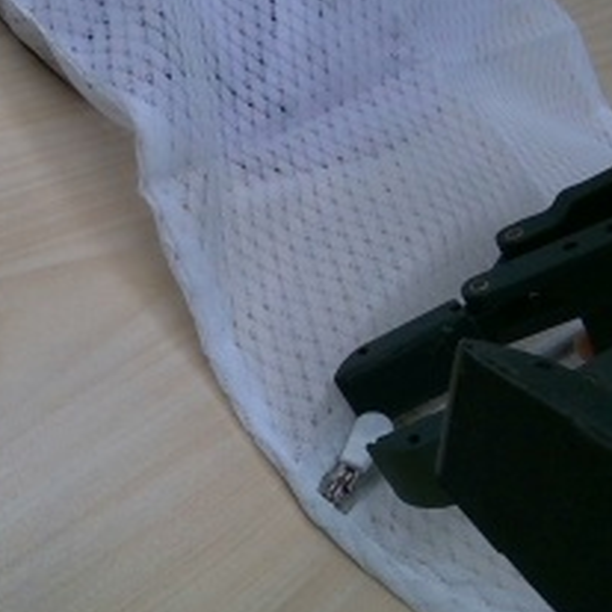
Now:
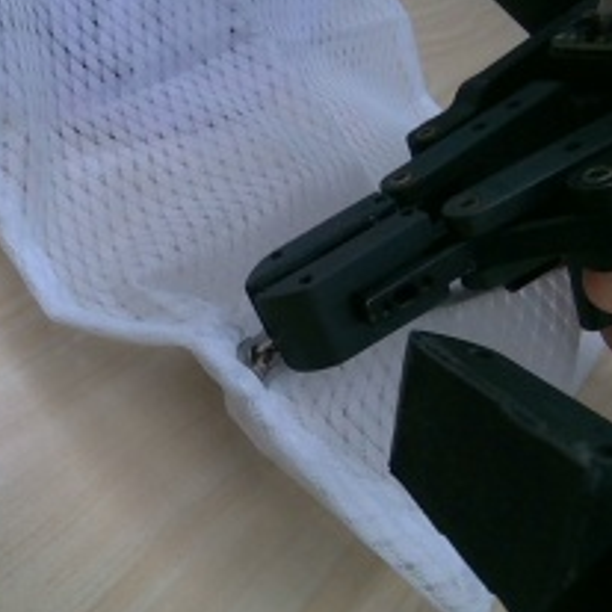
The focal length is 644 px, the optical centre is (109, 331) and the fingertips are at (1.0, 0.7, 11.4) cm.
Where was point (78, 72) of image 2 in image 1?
[244, 111]
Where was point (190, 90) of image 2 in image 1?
[355, 119]
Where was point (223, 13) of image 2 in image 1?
[386, 41]
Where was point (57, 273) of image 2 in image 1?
[223, 306]
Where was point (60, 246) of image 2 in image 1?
[227, 278]
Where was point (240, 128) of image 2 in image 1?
[406, 154]
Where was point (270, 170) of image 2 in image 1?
[437, 198]
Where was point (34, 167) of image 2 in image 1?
[210, 203]
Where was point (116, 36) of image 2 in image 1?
[283, 72]
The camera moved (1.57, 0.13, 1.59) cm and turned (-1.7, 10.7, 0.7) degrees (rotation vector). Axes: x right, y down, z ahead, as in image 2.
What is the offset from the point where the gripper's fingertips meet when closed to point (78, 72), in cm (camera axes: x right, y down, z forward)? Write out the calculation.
Match in image 1: (244, 111)
Lens distortion: small
Corrected for the turn = (244, 111) rotated by (1.7, -10.7, -0.7) degrees = (120, 93)
Disparity in x = 120 - 78 = 42 px
Pixels from centre = 120 - 109 = 11 px
Depth = (focal length * move right - pixels from centre * move ahead) / disparity = (644 * 1.57 - 11 * 1.59) / 42 = (1011.08 - 17.49) / 42 = 993.59 / 42 = 23.7 cm
Right of the camera = (x - centre x) * depth / focal length = (78 - 109) * 23.7 / 644 = -1.1 cm
Down from the camera = (y - centre y) * depth / focal length = (72 - 331) * 23.7 / 644 = -9.5 cm
From the fingertips = (right, down, depth) - fingertips = (-1.1, -9.5, 23.7) - (1.0, 0.7, 11.4) = (-2.1, -10.2, 12.3) cm
Would the fingertips close on that exact spot? no
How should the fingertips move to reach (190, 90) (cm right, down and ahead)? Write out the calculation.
Match in image 1: (355, 119)
Lens distortion: small
Corrected for the turn = (355, 119) rotated by (1.7, -10.7, -0.7) degrees = (224, 107)
Disparity in x = 224 - 190 = 34 px
Pixels from centre = 224 - 109 = 115 px
Depth = (focal length * move right - pixels from centre * move ahead) / disparity = (644 * 1.57 - 115 * 1.59) / 34 = (1011.08 - 182.85) / 34 = 828.23 / 34 = 24.4 cm
Right of the camera = (x - centre x) * depth / focal length = (190 - 109) * 24.4 / 644 = 3.1 cm
Down from the camera = (y - centre y) * depth / focal length = (90 - 331) * 24.4 / 644 = -9.1 cm
From the fingertips = (right, down, depth) - fingertips = (3.1, -9.1, 24.4) - (1.0, 0.7, 11.4) = (2.1, -9.8, 13.0) cm
Would the fingertips close on that exact spot? no
